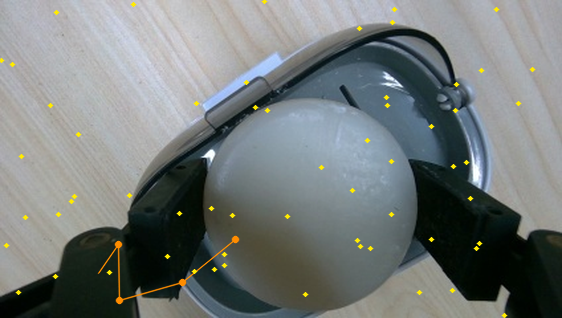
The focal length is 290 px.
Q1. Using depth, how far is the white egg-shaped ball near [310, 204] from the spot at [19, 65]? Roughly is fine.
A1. 17 cm

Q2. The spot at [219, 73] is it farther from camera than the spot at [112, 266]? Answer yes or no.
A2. Yes

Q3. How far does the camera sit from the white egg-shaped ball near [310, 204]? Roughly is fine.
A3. 7 cm

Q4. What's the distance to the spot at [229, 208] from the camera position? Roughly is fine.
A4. 8 cm

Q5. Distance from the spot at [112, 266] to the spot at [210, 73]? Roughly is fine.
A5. 11 cm

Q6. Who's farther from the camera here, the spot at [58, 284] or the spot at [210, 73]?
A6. The spot at [210, 73]

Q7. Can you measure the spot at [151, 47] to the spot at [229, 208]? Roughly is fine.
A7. 11 cm

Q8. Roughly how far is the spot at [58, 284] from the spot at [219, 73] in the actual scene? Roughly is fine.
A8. 11 cm

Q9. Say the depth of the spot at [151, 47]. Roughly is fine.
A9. 14 cm

